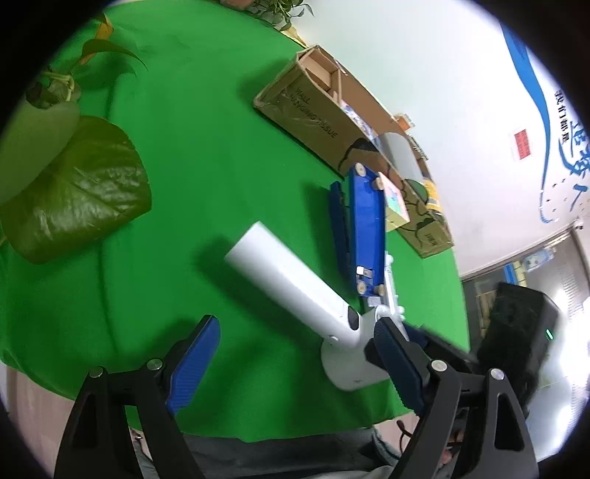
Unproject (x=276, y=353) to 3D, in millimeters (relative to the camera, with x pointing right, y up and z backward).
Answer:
(-14, -72, -154)

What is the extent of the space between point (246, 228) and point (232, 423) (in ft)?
0.466

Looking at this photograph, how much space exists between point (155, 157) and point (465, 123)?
1421 mm

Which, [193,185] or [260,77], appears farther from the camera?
[260,77]

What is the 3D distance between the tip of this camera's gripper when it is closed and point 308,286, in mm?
18

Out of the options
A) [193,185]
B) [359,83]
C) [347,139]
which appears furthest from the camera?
[359,83]

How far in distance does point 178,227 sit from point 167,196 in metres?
0.025

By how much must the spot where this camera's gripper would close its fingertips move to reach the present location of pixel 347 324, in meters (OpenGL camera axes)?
(0.036, -0.013, -0.016)

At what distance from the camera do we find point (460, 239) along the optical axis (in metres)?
1.639

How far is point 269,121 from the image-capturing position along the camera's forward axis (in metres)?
0.238

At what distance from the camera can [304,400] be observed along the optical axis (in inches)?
6.03

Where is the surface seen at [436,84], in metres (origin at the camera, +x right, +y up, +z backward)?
(0.697, 0.840, -0.721)

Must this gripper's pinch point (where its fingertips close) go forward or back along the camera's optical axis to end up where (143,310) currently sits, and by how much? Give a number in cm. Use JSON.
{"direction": "back", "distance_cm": 2.4}

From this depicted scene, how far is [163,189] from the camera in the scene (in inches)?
5.32

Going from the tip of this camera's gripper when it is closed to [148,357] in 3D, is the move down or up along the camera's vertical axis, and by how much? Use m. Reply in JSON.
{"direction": "down", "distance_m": 0.024}

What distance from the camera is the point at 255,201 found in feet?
0.610

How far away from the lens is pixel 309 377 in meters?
0.164

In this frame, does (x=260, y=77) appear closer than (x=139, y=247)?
No

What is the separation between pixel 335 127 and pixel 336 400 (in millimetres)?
288

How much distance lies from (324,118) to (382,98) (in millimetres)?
990

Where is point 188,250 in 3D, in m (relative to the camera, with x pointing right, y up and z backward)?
(-0.069, 0.002, -0.137)

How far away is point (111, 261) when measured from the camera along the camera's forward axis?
0.330 ft

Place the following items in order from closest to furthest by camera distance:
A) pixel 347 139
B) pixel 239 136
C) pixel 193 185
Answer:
pixel 193 185
pixel 239 136
pixel 347 139

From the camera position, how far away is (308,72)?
0.291 meters

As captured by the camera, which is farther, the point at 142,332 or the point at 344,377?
the point at 344,377

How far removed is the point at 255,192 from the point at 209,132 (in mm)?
75

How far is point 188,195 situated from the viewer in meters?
0.147
